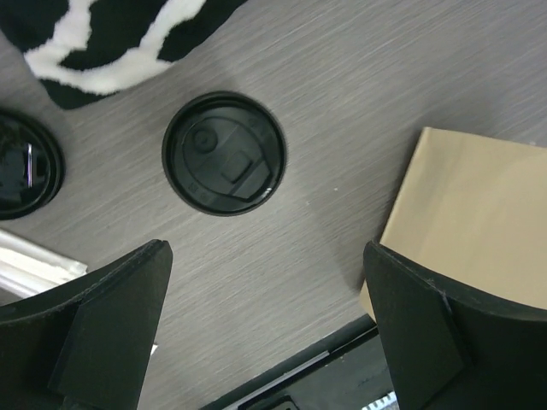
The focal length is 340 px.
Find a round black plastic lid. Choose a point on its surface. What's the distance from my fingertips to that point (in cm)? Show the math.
Where the fingertips would meet: pixel (266, 248), depth ≈ 14.9 cm
Round black plastic lid: pixel (225, 149), depth ≈ 22.5 cm
Forward = object depth - fingertip depth = 22.5 - 14.9 = 7.6 cm
Right of the fingertips ≈ -3.0 cm
Down from the fingertips ≈ -5.6 cm
Distance = √(forward² + right² + down²) = √(7.6² + (-3.0)² + (-5.6)²) = 9.9 cm
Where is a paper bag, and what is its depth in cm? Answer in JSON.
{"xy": [467, 218], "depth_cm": 28.9}
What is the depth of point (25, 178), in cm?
27.9
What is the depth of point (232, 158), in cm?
22.8
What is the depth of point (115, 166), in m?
0.311
